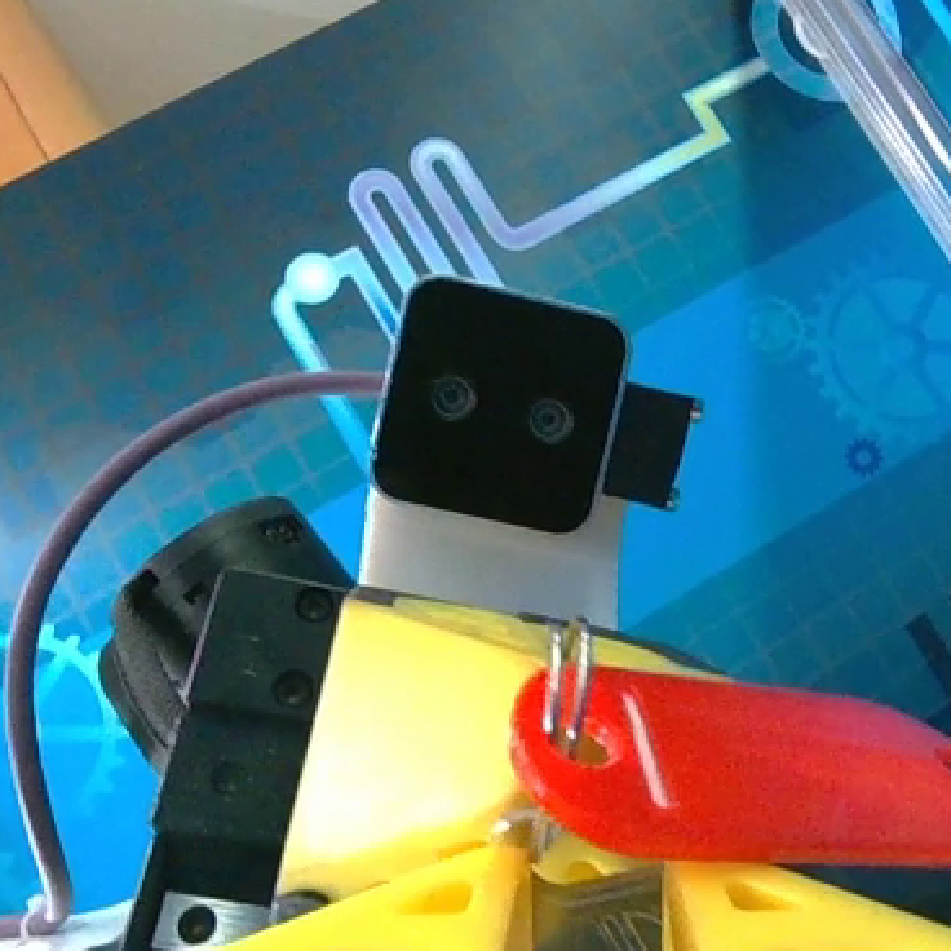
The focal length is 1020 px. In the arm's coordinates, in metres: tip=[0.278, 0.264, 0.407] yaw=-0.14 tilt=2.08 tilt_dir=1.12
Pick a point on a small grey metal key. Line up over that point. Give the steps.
Small grey metal key: at (616, 939)
Going straight down, the gripper lands at: (595, 898)
Error right in the picture ~ -0.002 m
Error up in the picture ~ 0.013 m, after correcting for the viewing angle (in raw pixels, the point is below the landing spot)
Picture right, in the arm's axes = (cos(yaw), sin(yaw)) = (cos(-0.14), sin(-0.14)) = (0.990, -0.140)
Picture up, in the arm's axes = (-sin(yaw), cos(yaw)) = (0.140, 0.990)
Move = error right * picture right + error up * picture up = -0.002 * (0.990, -0.140) + 0.013 * (0.140, 0.990) = (0.000, 0.013) m
Goal = tip + move = (0.278, 0.264) + (0.000, 0.013) = (0.278, 0.277) m
Length of the move = sqrt(0.000**2 + 0.013**2) = 0.013 m
Lined up to begin with (within 0.02 m)? 0.013 < 0.02, so yes
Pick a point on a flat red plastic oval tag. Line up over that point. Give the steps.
Flat red plastic oval tag: at (784, 779)
Going straight down, the gripper lands at: (595, 898)
Error right in the picture ~ 0.020 m
Error up in the picture ~ -0.005 m, after correcting for the viewing angle (in raw pixels, the point is above the landing spot)
Picture right, in the arm's axes = (cos(yaw), sin(yaw)) = (cos(-0.14), sin(-0.14)) = (0.990, -0.140)
Picture up, in the arm's axes = (-sin(yaw), cos(yaw)) = (0.140, 0.990)
Move = error right * picture right + error up * picture up = 0.020 * (0.990, -0.140) + (-0.005) * (0.140, 0.990) = (0.019, -0.008) m
Goal = tip + move = (0.278, 0.264) + (0.019, -0.008) = (0.297, 0.256) m
Length of the move = sqrt(0.019**2 + (-0.008)**2) = 0.021 m
Lined up to begin with (within 0.02 m)? 0.021 >= 0.02, so no
